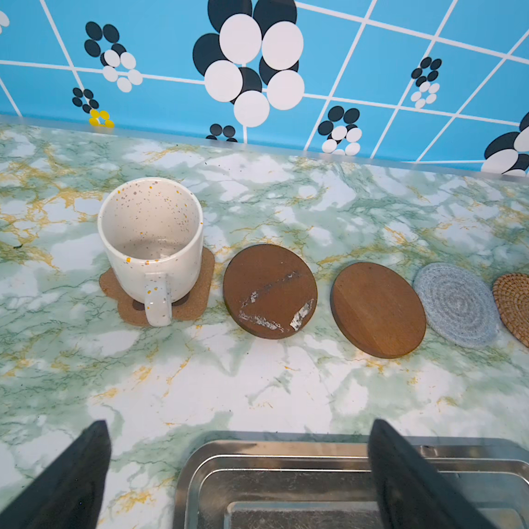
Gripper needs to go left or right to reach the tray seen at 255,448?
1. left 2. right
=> 2
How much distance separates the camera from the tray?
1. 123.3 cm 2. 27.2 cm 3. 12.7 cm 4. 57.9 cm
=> 2
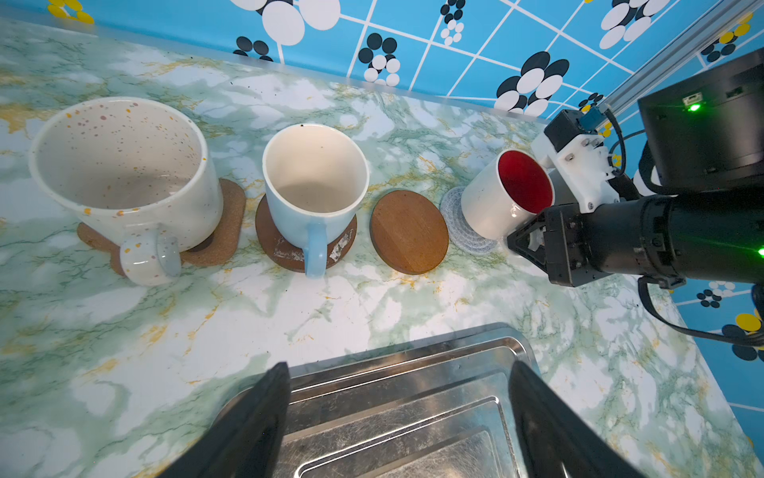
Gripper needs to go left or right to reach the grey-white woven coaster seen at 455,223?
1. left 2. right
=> 2
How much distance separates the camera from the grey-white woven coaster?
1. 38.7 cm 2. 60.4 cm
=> 1
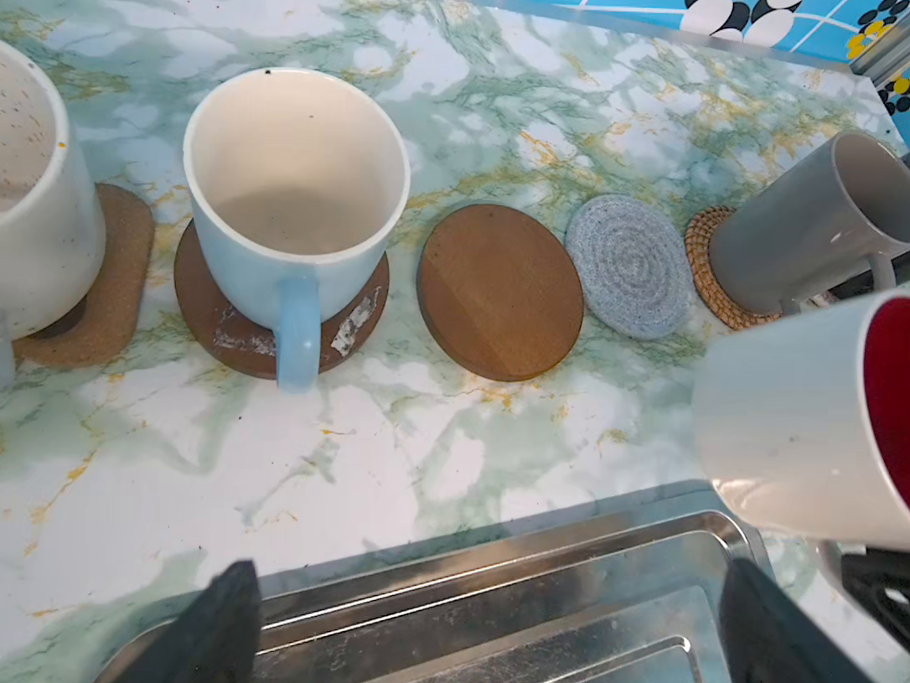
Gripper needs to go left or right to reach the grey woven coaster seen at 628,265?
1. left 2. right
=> 2
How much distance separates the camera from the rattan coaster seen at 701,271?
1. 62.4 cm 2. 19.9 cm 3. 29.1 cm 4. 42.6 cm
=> 4
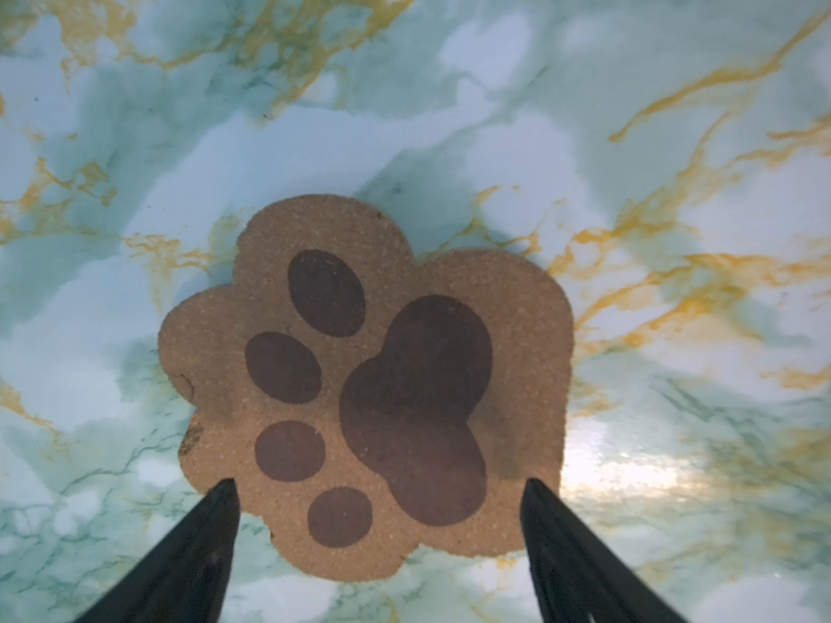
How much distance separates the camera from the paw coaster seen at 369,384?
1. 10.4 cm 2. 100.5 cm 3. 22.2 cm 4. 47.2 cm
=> 1
